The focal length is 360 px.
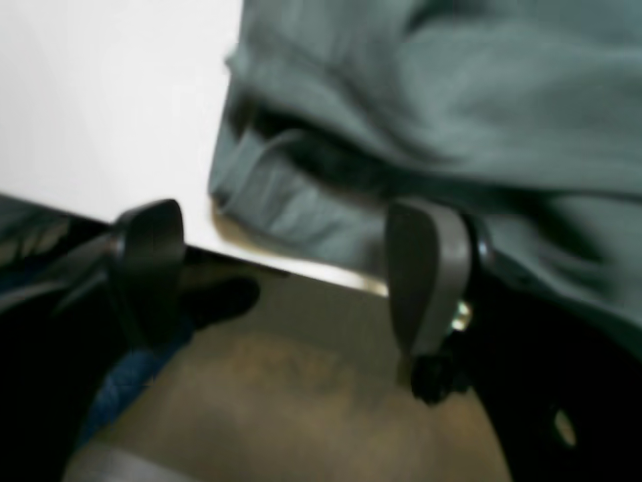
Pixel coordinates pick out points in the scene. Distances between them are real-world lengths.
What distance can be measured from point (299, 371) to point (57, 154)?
927 millimetres

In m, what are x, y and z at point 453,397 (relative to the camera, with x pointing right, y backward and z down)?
(0.335, -0.954, 0.401)

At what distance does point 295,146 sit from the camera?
5.35 inches

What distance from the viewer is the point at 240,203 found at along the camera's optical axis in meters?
0.14

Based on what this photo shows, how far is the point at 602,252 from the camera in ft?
0.44

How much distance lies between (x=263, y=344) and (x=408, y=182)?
0.92 metres

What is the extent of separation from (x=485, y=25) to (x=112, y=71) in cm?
13.5

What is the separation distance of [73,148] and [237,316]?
866mm

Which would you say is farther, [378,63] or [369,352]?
[369,352]

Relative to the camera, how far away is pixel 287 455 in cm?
104.4

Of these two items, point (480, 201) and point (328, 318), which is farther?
point (328, 318)

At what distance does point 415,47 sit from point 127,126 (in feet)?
0.37

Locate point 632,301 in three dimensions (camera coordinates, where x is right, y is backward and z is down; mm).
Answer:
(111, -139, 22)

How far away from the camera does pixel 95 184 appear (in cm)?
15.0

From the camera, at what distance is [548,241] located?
5.22 inches

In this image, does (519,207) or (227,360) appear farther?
(227,360)

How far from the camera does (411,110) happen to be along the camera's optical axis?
0.13 m

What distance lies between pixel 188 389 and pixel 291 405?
31.7cm

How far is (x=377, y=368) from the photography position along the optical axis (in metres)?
0.96

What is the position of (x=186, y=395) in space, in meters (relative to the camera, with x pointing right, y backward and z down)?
(-0.404, -1.054, 0.464)

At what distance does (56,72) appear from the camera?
139 mm
